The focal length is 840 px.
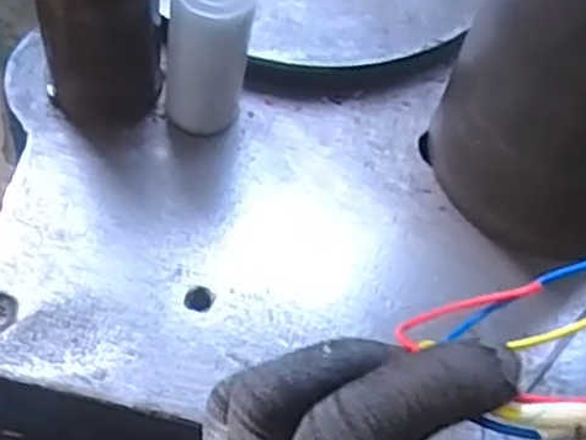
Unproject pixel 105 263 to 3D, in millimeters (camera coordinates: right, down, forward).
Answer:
(-97, 22, 427)

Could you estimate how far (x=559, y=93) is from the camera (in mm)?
372

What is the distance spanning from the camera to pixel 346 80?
1.659ft

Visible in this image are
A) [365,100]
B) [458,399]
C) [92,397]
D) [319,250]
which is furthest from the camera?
[365,100]

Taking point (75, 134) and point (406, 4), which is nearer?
point (75, 134)

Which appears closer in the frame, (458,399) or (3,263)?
(458,399)

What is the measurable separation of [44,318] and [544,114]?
0.25 meters

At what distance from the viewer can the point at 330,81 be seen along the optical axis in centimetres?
50.6

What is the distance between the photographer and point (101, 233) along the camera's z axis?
43.4 centimetres

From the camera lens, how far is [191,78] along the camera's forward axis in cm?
44.9

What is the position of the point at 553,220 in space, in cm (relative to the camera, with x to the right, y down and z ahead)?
(12.9, 0.1, 43.9)

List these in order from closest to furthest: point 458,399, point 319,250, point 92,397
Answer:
point 458,399
point 92,397
point 319,250

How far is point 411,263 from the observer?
1.462 ft

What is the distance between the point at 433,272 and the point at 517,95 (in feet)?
0.34

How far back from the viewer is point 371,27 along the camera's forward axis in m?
0.51

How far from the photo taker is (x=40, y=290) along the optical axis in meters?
0.41

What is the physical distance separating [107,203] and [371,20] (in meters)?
0.19

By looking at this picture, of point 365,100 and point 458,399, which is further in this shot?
point 365,100

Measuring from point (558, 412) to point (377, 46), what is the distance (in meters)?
0.31

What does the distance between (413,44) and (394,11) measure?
26 millimetres

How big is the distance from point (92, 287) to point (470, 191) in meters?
0.20

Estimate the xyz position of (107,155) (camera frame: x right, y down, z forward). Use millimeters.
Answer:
(-103, -36, 465)

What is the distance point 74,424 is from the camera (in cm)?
73.5
